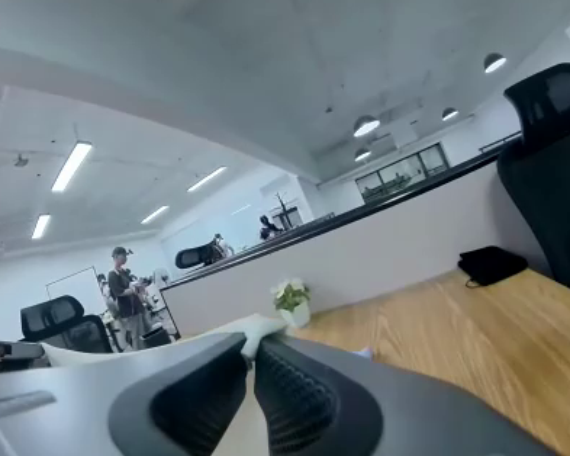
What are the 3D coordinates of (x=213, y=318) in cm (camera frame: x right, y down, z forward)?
(-28.6, 37.7, 83.2)

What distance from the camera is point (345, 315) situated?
59.4 centimetres

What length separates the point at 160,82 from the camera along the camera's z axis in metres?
1.24

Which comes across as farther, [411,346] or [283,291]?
[283,291]

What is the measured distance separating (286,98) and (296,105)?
364 mm

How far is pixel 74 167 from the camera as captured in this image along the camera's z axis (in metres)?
2.04

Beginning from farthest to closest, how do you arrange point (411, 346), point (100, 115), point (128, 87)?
point (100, 115) > point (128, 87) > point (411, 346)

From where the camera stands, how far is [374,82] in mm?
4137

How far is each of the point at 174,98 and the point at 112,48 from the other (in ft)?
1.85

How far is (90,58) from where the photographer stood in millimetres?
718

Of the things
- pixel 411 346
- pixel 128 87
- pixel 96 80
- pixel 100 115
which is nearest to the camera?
pixel 411 346

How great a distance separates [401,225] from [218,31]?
3.00 metres

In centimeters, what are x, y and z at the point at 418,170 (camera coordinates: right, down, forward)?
(377.9, -158.1, 571.8)

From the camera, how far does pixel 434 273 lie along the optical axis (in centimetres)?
58.2

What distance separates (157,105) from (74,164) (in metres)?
1.95

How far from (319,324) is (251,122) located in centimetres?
274.7

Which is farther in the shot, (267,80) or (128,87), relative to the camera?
(267,80)

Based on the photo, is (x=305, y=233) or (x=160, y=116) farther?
(x=160, y=116)

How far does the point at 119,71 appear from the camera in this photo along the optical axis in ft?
2.97

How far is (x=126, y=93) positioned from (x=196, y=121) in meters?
0.70

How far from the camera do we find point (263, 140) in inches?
115.23

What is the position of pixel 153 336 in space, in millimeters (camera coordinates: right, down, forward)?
(-439, 374, 618)

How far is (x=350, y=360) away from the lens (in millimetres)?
75
